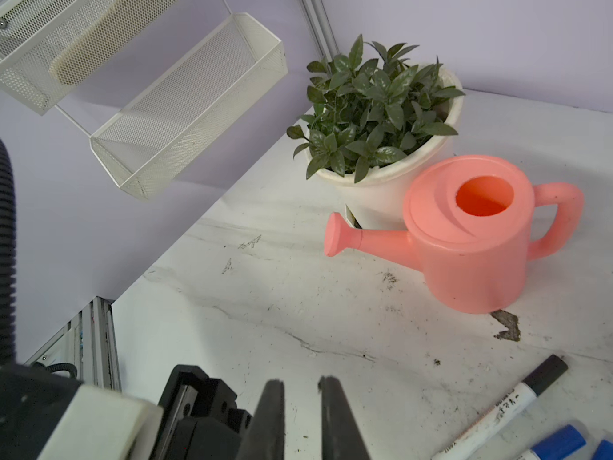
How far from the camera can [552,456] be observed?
0.227m

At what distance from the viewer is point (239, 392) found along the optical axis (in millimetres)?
377

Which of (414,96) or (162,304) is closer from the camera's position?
(414,96)

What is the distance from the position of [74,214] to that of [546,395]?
712 mm

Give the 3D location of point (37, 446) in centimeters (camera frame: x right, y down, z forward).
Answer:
(-6.8, 5.1, 7.5)

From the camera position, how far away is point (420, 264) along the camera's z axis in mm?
300

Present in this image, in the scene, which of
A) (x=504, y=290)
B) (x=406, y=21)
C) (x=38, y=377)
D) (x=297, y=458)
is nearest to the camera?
(x=38, y=377)

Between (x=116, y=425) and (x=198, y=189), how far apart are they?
0.616 metres

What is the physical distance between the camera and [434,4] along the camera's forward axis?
1.413ft

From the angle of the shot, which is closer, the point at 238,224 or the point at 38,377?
the point at 38,377

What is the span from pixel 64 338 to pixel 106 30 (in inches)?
22.44

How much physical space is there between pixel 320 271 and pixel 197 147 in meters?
0.273

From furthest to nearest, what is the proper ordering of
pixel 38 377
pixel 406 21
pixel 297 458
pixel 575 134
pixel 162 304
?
pixel 162 304 → pixel 406 21 → pixel 575 134 → pixel 297 458 → pixel 38 377

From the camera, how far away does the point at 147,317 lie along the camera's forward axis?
0.535 m

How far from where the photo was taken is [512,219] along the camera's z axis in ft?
0.725

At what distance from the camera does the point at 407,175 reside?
279 mm

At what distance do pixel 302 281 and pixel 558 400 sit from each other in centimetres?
28.0

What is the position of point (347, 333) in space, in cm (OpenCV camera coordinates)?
(4.8, 11.4, 35.6)

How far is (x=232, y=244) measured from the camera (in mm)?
540

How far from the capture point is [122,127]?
1.655 feet

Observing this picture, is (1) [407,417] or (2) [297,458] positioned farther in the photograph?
(2) [297,458]

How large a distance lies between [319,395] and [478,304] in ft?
0.614

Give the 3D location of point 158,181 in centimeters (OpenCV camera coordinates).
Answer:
(-23.6, -7.2, 46.8)
